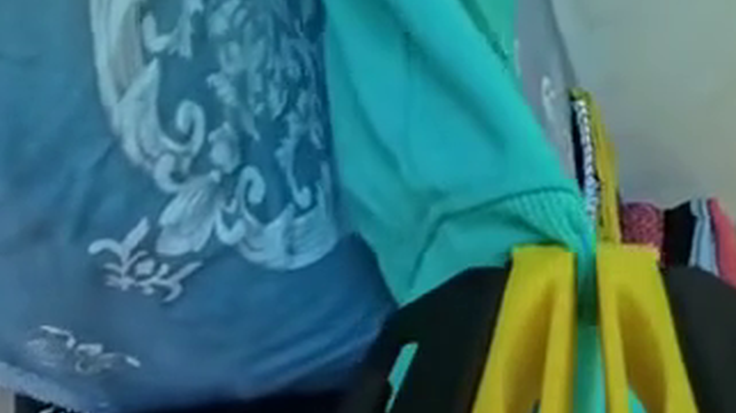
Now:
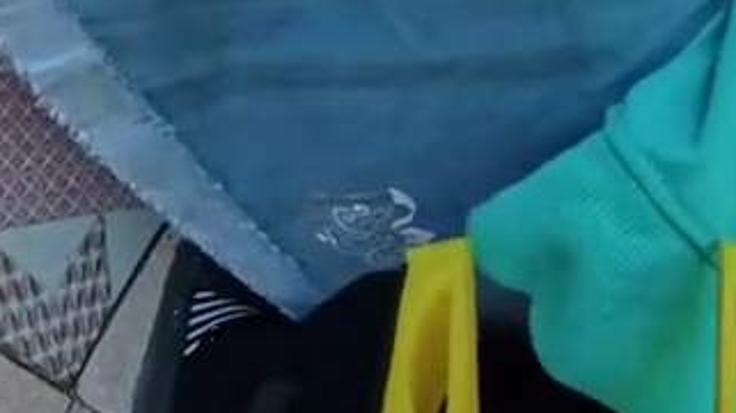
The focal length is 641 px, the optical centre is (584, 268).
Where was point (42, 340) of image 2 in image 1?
out of view
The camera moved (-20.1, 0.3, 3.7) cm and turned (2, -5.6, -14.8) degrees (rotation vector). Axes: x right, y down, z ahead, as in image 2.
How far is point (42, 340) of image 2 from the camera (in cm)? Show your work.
In image 1: out of view, so can't triangulate
Depth ≈ 46.6 cm
